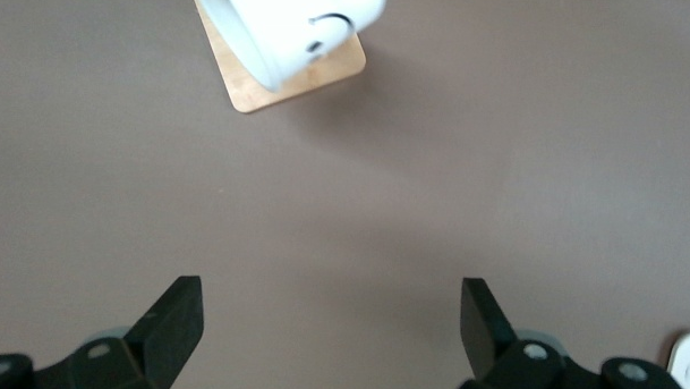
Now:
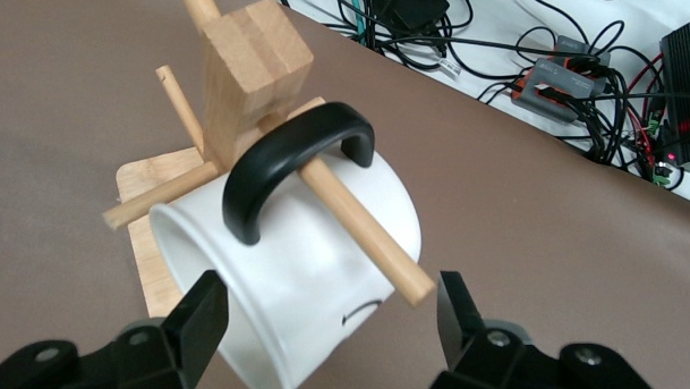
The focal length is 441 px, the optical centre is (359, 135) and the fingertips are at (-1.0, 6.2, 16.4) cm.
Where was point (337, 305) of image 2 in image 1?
[302, 5]
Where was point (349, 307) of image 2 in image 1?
[315, 13]
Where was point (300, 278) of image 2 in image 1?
out of view
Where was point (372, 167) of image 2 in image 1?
out of view
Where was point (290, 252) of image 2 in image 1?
out of view
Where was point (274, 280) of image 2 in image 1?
out of view
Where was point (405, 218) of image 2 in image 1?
out of view
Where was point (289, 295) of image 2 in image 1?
out of view
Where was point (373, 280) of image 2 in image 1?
out of view
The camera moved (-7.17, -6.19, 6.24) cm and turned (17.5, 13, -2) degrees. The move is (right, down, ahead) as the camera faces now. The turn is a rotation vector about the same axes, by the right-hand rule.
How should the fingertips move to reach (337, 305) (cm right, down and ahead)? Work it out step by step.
Match in image 1: (302, 5)
Lens distortion: small
With the camera's turn undone = (302, 5) rotated by (-17.5, -13, 2) degrees = (202, 137)
Parallax in y = 137 - 305 = -168 px
Pixels from centre = 137 - 135 = 2 px
Depth = (focal length * move down - pixels from centre * move ahead) / parallax = (441 * (-6.19) - 2 * 6.24) / (-168) = (-2729.79 - 12.48) / (-168) = -2742.27 / (-168) = 16.3 cm
Right of the camera = (x - centre x) * depth / focal length = (337 - 359) * 16.3 / 441 = -0.8 cm
Down from the camera = (y - centre y) * depth / focal length = (305 - 135) * 16.3 / 441 = 6.3 cm
From the fingertips = (right, down, depth) - fingertips = (-0.8, 6.3, 16.3) - (-1.0, 6.2, 16.4) = (0.2, 0.1, -0.1) cm
Would the fingertips close on that exact spot? yes
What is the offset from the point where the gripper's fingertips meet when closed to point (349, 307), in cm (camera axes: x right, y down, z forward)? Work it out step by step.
Match in image 1: (315, 13)
Lens distortion: small
With the camera's turn undone = (315, 13) rotated by (-17.5, -13, 2) degrees = (215, 146)
Parallax in y = 146 - 307 = -161 px
Pixels from centre = 146 - 135 = 11 px
Depth = (focal length * move down - pixels from centre * move ahead) / parallax = (441 * (-6.19) - 11 * 6.24) / (-161) = (-2729.79 - 68.64) / (-161) = -2798.43 / (-161) = 17.4 cm
Right of the camera = (x - centre x) * depth / focal length = (349 - 359) * 17.4 / 441 = -0.4 cm
Down from the camera = (y - centre y) * depth / focal length = (307 - 135) * 17.4 / 441 = 6.8 cm
From the fingertips = (right, down, depth) - fingertips = (-0.4, 6.8, 17.4) - (-1.0, 6.2, 16.4) = (0.6, 0.6, 1.0) cm
Would the fingertips close on that exact spot? maybe
